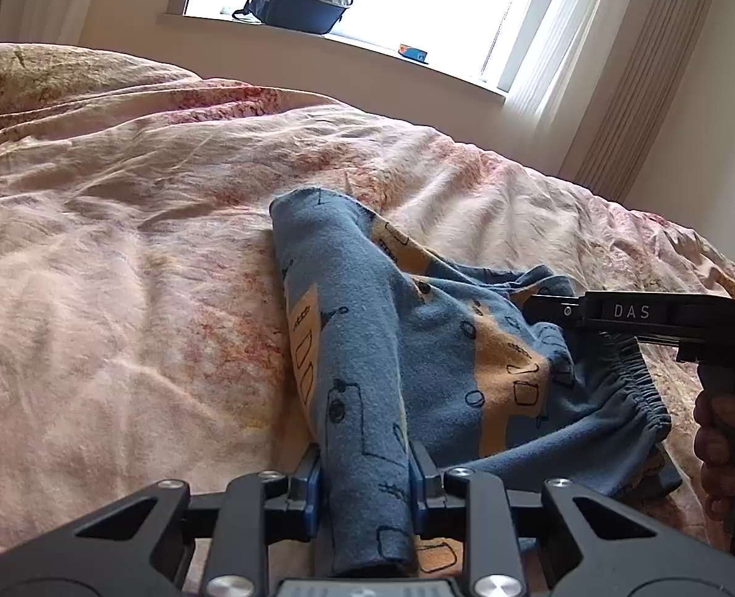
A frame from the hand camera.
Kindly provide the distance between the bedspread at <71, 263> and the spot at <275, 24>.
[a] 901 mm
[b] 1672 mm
b

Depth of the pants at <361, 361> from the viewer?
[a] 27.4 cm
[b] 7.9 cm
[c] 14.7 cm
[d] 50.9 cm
c

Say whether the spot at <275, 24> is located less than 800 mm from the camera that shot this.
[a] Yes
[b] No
b

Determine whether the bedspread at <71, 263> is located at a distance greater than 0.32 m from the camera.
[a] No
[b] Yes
a

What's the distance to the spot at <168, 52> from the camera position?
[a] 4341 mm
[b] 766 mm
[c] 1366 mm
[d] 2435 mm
c

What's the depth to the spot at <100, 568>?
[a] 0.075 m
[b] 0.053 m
b

